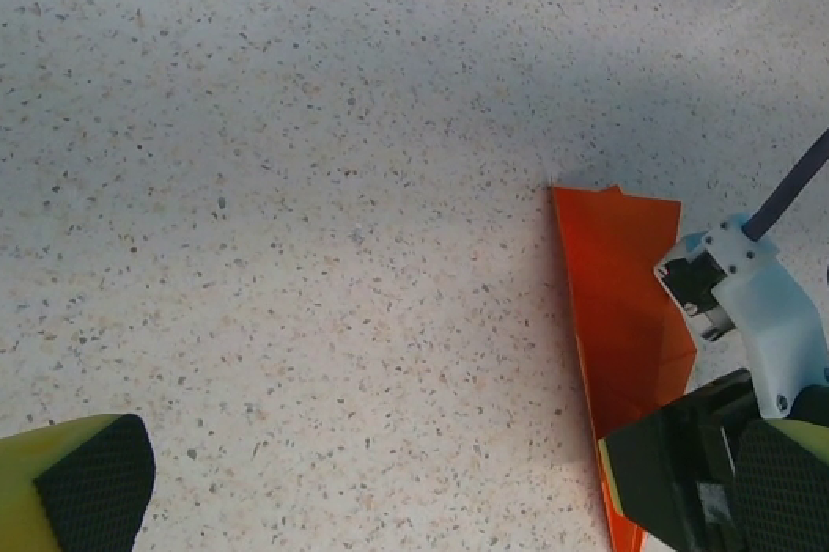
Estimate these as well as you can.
Is the gripper currently to the right of the orange paper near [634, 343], so that it must move left? Reply YES or NO.
Answer: NO.
Is the orange paper beyond where the jaws end up after a 27 cm advance along their pointing direction? Reply YES or NO.
Answer: NO.
